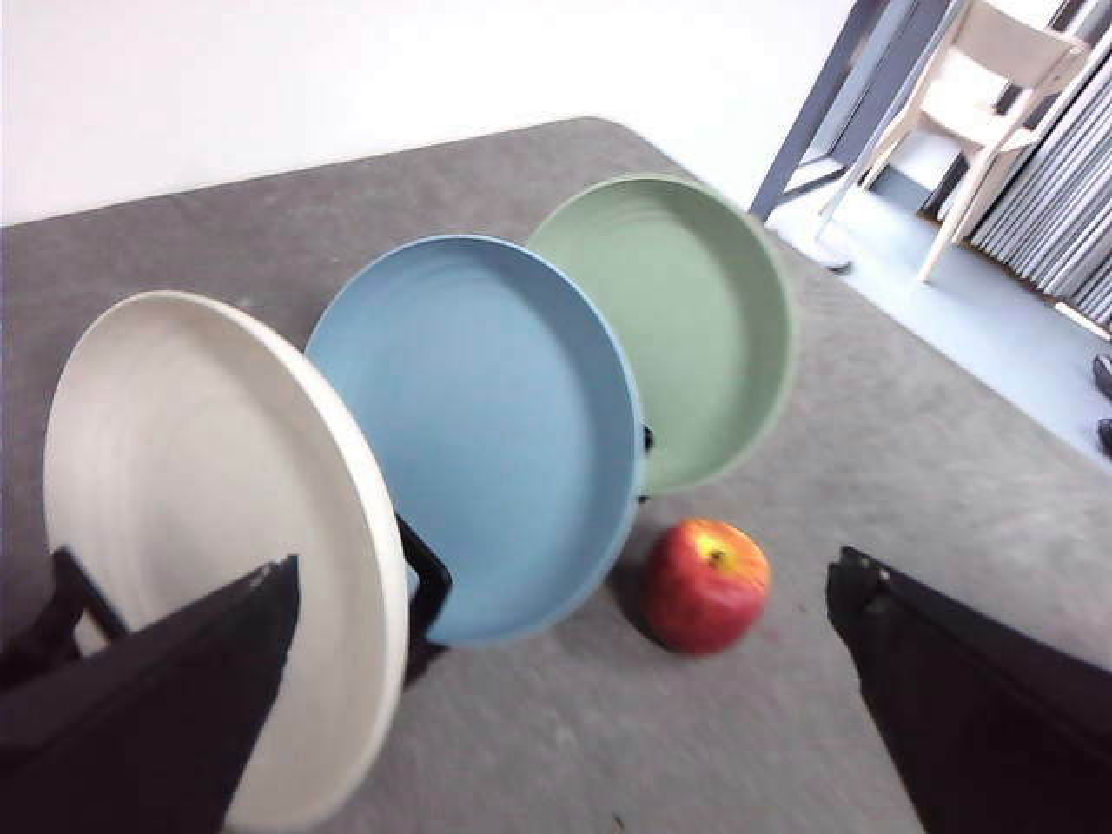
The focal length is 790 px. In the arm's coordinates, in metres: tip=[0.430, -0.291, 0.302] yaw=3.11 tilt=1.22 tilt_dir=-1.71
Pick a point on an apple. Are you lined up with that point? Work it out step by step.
Apple: pixel (708, 574)
Where the gripper would land, going straight down: below the picture
Offset right in the picture ≈ 0.142 m
Offset up in the picture ≈ 0.190 m
Picture right, in the arm's axes = (cos(yaw), sin(yaw)) = (cos(3.11), sin(3.11)) = (-1.000, 0.032)
Picture up, in the arm's axes = (-sin(yaw), cos(yaw)) = (-0.032, -1.000)
Move = offset right × picture right + offset up × picture up = 0.142 × (-1.000, 0.032) + 0.190 × (-0.032, -1.000) = (-0.148, -0.185) m
Goal = tip + move = (0.430, -0.291) + (-0.148, -0.185) = (0.282, -0.476) m
Length of the move = √((-0.148)² + (-0.185)²) = 0.237 m
Lined up (within 0.02 m)? 0.237 ≥ 0.02, so no
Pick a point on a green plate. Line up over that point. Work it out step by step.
Green plate: pixel (681, 273)
Where the gripper would land, going straight down: below the picture
Offset right in the picture ≈ 0.110 m
Offset up in the picture ≈ 0.351 m
Picture right, in the arm's axes = (cos(yaw), sin(yaw)) = (cos(3.11), sin(3.11)) = (-1.000, 0.032)
Picture up, in the arm's axes = (-sin(yaw), cos(yaw)) = (-0.032, -1.000)
Move = offset right × picture right + offset up × picture up = 0.110 × (-1.000, 0.032) + 0.351 × (-0.032, -1.000) = (-0.121, -0.347) m
Goal = tip + move = (0.430, -0.291) + (-0.121, -0.347) = (0.309, -0.638) m
Length of the move = √((-0.121)² + (-0.347)²) = 0.367 m
Lined up before the move (within 0.02 m)? 0.367 ≥ 0.02, so no
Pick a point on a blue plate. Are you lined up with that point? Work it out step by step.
Blue plate: pixel (483, 381)
Where the gripper would land, going straight down: below the picture
Offset right in the picture ≈ -0.001 m
Offset up in the picture ≈ 0.235 m
Picture right, in the arm's axes = (cos(yaw), sin(yaw)) = (cos(3.11), sin(3.11)) = (-1.000, 0.032)
Picture up, in the arm's axes = (-sin(yaw), cos(yaw)) = (-0.032, -1.000)
Move = offset right × picture right + offset up × picture up = -0.001 × (-1.000, 0.032) + 0.235 × (-0.032, -1.000) = (-0.007, -0.235) m
Goal = tip + move = (0.430, -0.291) + (-0.007, -0.235) = (0.423, -0.526) m
Length of the move = √((-0.007)² + (-0.235)²) = 0.235 m
Lined up (within 0.02 m)? 0.235 ≥ 0.02, so no
